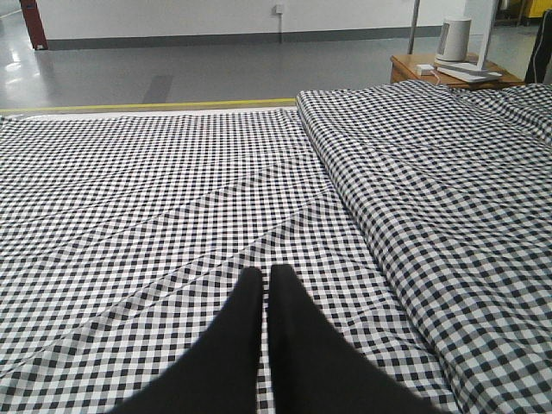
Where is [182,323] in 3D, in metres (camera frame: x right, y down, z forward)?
(-0.133, 0.209, 0.664)

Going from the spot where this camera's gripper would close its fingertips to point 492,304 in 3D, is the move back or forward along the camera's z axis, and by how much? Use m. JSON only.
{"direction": "forward", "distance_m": 0.453}

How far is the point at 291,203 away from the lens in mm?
959

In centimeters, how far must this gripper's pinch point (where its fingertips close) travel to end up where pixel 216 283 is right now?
64.0

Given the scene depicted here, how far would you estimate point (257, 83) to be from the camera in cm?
350.0

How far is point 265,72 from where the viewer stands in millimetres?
3758

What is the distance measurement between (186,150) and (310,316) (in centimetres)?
115.8

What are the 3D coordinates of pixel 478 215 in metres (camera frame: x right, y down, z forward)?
(0.373, 0.045, 0.761)

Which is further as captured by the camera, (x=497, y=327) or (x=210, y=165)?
(x=210, y=165)

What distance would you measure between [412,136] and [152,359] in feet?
2.602

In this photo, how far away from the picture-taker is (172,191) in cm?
101.9

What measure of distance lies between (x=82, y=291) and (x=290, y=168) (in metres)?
0.576

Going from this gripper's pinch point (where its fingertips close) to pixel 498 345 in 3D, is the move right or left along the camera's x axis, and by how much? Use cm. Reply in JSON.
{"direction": "right", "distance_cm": 27.8}

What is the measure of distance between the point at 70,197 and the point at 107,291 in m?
0.373

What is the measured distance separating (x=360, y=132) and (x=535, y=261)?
57.7cm

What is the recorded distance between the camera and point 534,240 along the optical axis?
0.676m

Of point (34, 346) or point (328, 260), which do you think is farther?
point (328, 260)

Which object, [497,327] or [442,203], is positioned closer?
[497,327]

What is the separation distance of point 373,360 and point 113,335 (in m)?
0.383

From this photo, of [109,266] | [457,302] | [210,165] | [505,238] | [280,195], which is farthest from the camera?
[210,165]

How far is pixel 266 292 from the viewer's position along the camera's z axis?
9.9cm

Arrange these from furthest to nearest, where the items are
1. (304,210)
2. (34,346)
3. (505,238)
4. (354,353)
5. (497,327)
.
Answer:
(304,210) > (505,238) > (34,346) > (497,327) > (354,353)

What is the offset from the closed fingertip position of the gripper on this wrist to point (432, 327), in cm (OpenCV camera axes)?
(22.5, 15.8, 46.8)

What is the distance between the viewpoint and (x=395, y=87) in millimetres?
1382

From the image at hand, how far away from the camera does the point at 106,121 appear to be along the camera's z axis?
1.417 meters

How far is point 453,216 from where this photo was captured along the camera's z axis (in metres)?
0.766

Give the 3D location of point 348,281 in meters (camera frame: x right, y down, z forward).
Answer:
(0.141, 0.160, 0.743)
